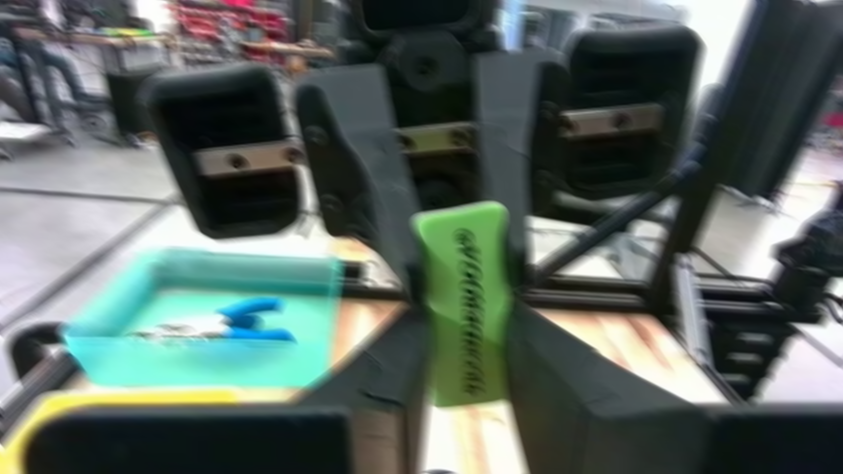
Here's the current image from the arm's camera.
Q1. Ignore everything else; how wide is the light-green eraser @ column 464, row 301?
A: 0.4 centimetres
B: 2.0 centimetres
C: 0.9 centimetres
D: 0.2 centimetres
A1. B

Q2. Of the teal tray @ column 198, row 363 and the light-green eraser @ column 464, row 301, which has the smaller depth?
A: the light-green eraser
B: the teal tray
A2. A

